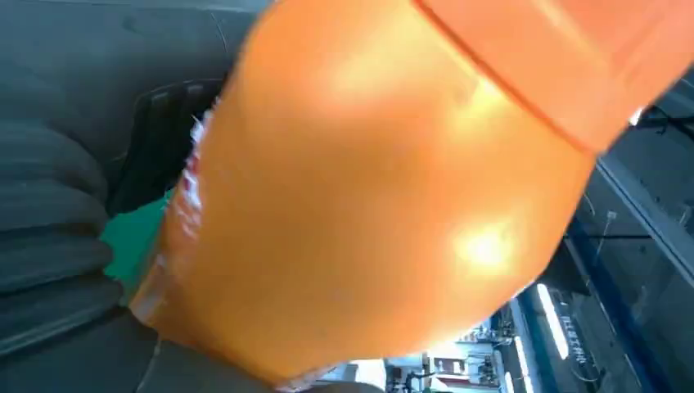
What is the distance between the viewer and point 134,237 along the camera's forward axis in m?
0.426

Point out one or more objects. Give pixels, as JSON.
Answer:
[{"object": "held bottle", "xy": [385, 188]}]
